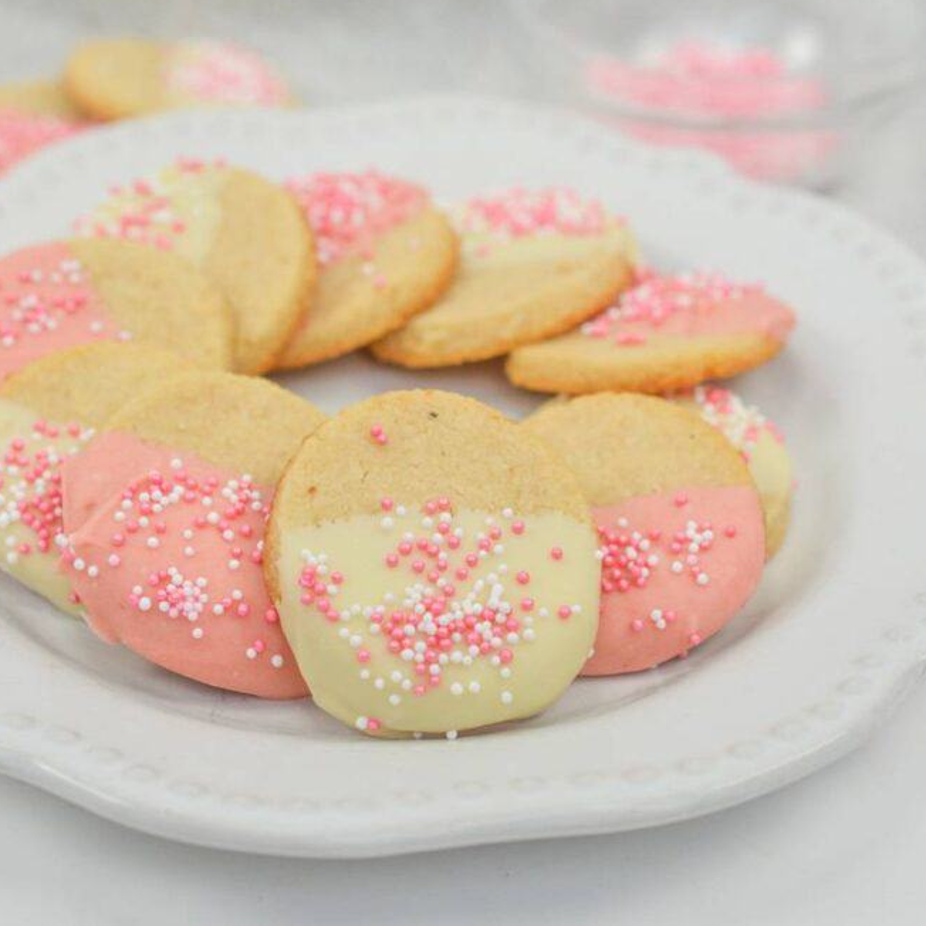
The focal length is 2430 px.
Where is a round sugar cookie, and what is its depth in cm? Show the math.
Pixel: (432, 565)
Edge pixels: (351, 408), (507, 720)
Size in the image = sqrt((507 - 351)^2 + (720 - 408)^2) = 349 px
True size ≈ 5.7 cm
Distance = focal length * true size / size in the image = 2430 * 5.7 / 349 = 39.7 cm
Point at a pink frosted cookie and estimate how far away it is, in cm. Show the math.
Pixel: (188, 527)
Edge pixels: (185, 377), (188, 676)
Size in the image = sqrt((188 - 185)^2 + (676 - 377)^2) = 299 px
True size ≈ 5.1 cm
Distance = focal length * true size / size in the image = 2430 * 5.1 / 299 = 41.4 cm
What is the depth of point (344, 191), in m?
0.506
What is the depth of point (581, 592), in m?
0.403
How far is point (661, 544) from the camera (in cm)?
42.3
